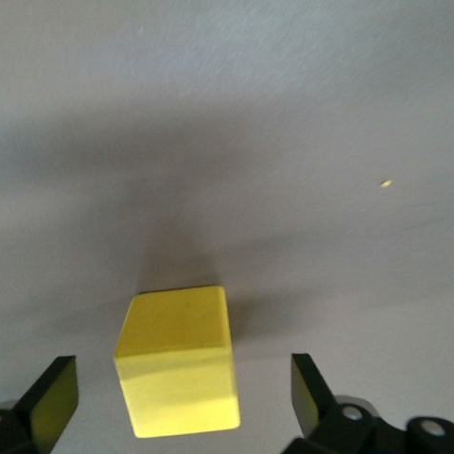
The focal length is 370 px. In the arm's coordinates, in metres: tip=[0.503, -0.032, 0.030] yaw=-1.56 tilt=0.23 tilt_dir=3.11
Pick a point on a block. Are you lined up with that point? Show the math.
Block: at (180, 359)
Where the gripper would land: (184, 361)
Error right in the picture ≈ -0.002 m
Error up in the picture ≈ 0.007 m
Picture right, in the arm's axes = (cos(yaw), sin(yaw)) = (cos(-1.56), sin(-1.56)) = (0.011, -1.000)
Picture up, in the arm's axes = (-sin(yaw), cos(yaw)) = (1.000, 0.011)
Move = error right · picture right + error up · picture up = -0.002 · (0.011, -1.000) + 0.007 · (1.000, 0.011) = (0.007, 0.002) m
New position = tip + move = (0.503, -0.032) + (0.007, 0.002) = (0.510, -0.030) m
Length of the move = √(0.007² + 0.002²) = 0.007 m
Lined up (within 0.02 m)? 0.007 < 0.02, so yes
